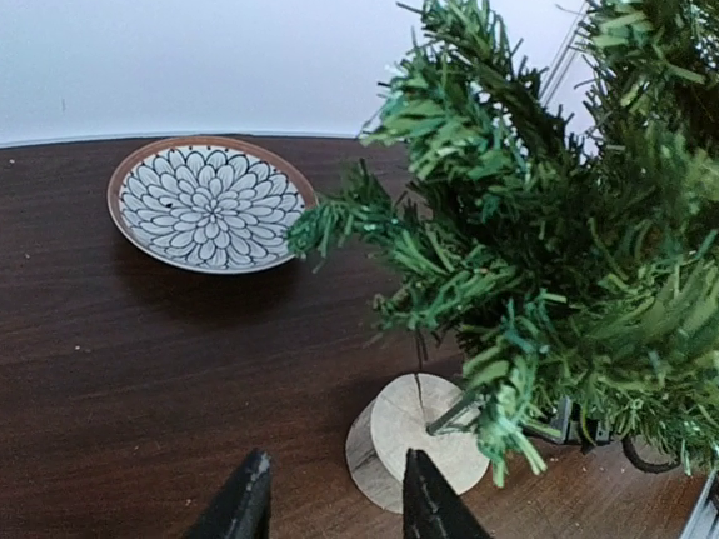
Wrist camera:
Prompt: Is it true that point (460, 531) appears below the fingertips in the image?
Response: Yes.

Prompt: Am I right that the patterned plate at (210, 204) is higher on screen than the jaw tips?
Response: Yes.

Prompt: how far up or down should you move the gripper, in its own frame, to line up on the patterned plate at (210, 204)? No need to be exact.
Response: 4 cm down.

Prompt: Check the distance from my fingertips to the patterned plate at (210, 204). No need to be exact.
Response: 36 cm.

